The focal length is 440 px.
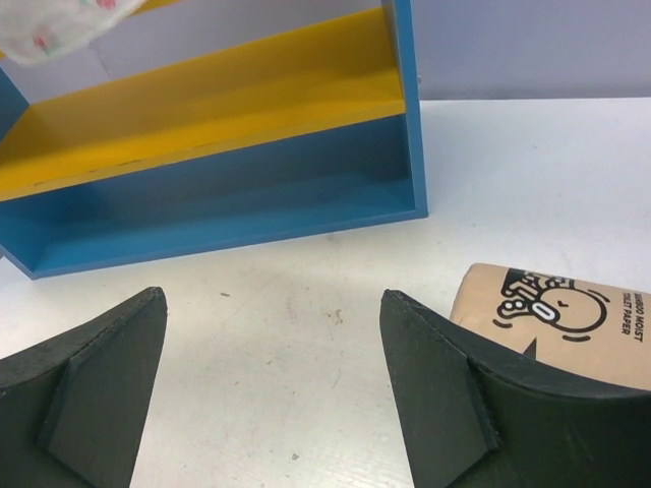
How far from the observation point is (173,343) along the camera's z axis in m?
0.43

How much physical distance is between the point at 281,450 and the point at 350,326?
0.397 ft

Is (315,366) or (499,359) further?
(315,366)

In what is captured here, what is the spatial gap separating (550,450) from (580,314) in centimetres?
23.3

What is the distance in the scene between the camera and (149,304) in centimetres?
12.4

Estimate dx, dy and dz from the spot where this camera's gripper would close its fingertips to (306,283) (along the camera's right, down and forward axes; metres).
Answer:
(-0.002, 0.022, 0.301)

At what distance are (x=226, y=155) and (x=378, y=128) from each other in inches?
8.44

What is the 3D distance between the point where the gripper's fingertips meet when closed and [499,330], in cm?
17.2

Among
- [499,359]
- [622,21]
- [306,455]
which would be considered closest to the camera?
[499,359]

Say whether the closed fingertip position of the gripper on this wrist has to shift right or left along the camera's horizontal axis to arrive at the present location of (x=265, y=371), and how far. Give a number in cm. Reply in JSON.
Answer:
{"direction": "left", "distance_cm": 3.6}

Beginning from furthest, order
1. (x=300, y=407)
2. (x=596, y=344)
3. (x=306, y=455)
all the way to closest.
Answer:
(x=300, y=407), (x=306, y=455), (x=596, y=344)

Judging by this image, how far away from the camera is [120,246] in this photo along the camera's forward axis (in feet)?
1.76

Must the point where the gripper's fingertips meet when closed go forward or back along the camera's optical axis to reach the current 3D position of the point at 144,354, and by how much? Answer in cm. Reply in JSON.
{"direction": "back", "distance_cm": 2.8}

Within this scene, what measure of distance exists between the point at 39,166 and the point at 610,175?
23.27 inches

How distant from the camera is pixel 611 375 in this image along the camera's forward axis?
9.57 inches

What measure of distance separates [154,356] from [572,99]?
1.878 ft

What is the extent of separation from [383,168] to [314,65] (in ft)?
0.47

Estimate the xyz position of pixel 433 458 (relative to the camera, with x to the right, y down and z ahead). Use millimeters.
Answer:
(24, 49, 103)

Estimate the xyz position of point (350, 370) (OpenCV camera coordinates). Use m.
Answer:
(0.020, 0.107, 0.378)

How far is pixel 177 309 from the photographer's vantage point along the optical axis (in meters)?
0.46

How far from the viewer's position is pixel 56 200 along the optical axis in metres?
0.60

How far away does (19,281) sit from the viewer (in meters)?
0.56

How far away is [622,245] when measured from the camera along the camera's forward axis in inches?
15.89

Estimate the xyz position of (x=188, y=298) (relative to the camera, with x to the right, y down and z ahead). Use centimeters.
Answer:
(-15.0, 6.0, 47.1)

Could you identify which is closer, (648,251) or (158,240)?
(648,251)

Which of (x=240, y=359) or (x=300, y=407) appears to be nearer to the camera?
(x=300, y=407)

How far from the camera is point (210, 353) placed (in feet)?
1.37
